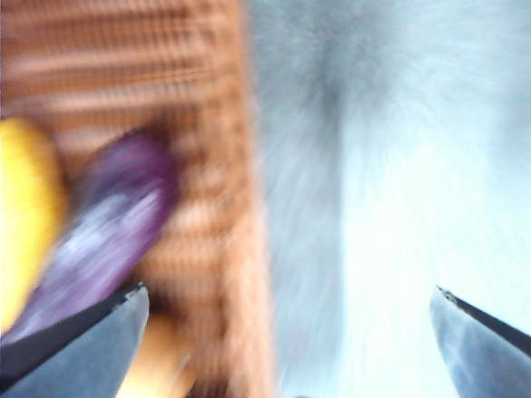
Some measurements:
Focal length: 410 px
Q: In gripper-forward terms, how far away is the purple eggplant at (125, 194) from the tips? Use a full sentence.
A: The forward offset of the purple eggplant from the gripper's fingertips along the tool axis is 44 millimetres.
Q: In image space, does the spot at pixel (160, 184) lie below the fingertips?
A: No.
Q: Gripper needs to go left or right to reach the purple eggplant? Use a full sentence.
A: To reach the purple eggplant, the hand has to go left.
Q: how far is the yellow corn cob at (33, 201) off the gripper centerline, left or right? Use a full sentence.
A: The lateral offset of the yellow corn cob at (33, 201) from the gripper fingertips is 123 millimetres left.
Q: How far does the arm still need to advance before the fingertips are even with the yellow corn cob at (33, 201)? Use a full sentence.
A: In the gripper's forward direction, the gap from the tips to the yellow corn cob at (33, 201) measures 67 millimetres.
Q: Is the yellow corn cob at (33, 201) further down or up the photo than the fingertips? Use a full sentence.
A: The yellow corn cob at (33, 201) is further up in the photo.
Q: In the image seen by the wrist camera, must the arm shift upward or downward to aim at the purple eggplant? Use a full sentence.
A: In the camera picture, the jaws need to travel toward the purple eggplant by going up.
